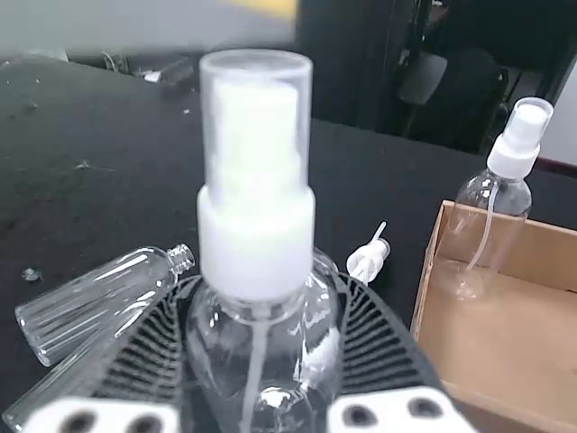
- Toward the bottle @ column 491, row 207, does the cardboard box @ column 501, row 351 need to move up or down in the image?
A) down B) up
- B)
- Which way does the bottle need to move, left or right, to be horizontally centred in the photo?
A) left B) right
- A)
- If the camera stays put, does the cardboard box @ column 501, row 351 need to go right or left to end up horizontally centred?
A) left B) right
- A)
